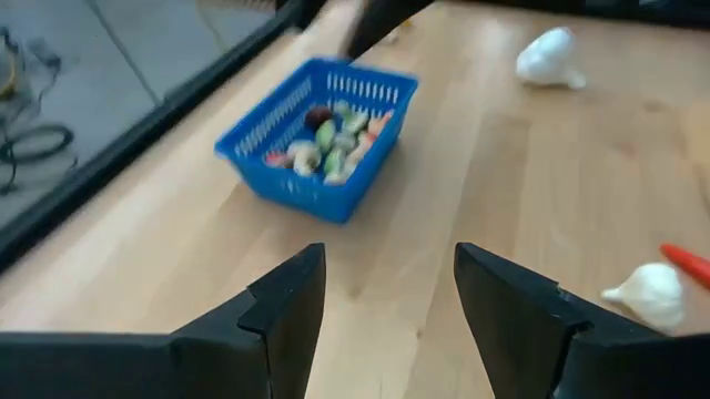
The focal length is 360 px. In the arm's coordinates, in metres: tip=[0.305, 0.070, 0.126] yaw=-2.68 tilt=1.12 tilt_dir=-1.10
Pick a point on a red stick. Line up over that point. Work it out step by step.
Red stick: at (693, 264)
Going straight down, the gripper lands at: (378, 397)
Error right in the image ≈ 0.220 m
Error up in the image ≈ 0.079 m
Image right, in the arm's axes = (cos(yaw), sin(yaw)) = (cos(-2.68), sin(-2.68)) = (-0.895, -0.445)
Image up, in the arm's axes = (-sin(yaw), cos(yaw)) = (0.445, -0.895)
Move = error right × image right + error up × image up = 0.220 × (-0.895, -0.445) + 0.079 × (0.445, -0.895) = (-0.162, -0.169) m
Target = tip + move = (0.305, 0.070) + (-0.162, -0.169) = (0.143, -0.099) m
Length of the move = √((-0.162)² + (-0.169)²) = 0.234 m
Lined up before moving (within 0.02 m)? 0.234 ≥ 0.02, so no
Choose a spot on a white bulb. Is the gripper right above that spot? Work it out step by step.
White bulb: at (649, 293)
Going straight down, the gripper lands at: (378, 397)
Error right in the image ≈ 0.162 m
Error up in the image ≈ 0.047 m
Image right, in the arm's axes = (cos(yaw), sin(yaw)) = (cos(-2.68), sin(-2.68)) = (-0.895, -0.445)
Image up, in the arm's axes = (-sin(yaw), cos(yaw)) = (0.445, -0.895)
Move = error right × image right + error up × image up = 0.162 × (-0.895, -0.445) + 0.047 × (0.445, -0.895) = (-0.124, -0.114) m
Target = tip + move = (0.305, 0.070) + (-0.124, -0.114) = (0.181, -0.044) m
Length of the move = √((-0.124)² + (-0.114)²) = 0.168 m
Lined up (within 0.02 m)? 0.168 ≥ 0.02, so no
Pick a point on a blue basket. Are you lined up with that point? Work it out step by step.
Blue basket: at (328, 81)
Going straight down, the gripper lands at: (378, 397)
Error right in the image ≈ -0.040 m
Error up in the image ≈ 0.271 m
Image right, in the arm's axes = (cos(yaw), sin(yaw)) = (cos(-2.68), sin(-2.68)) = (-0.895, -0.445)
Image up, in the arm's axes = (-sin(yaw), cos(yaw)) = (0.445, -0.895)
Move = error right × image right + error up × image up = -0.040 × (-0.895, -0.445) + 0.271 × (0.445, -0.895) = (0.156, -0.225) m
Target = tip + move = (0.305, 0.070) + (0.156, -0.225) = (0.461, -0.155) m
Length of the move = √(0.156² + (-0.225)²) = 0.274 m
Lined up (within 0.02 m)? 0.274 ≥ 0.02, so no
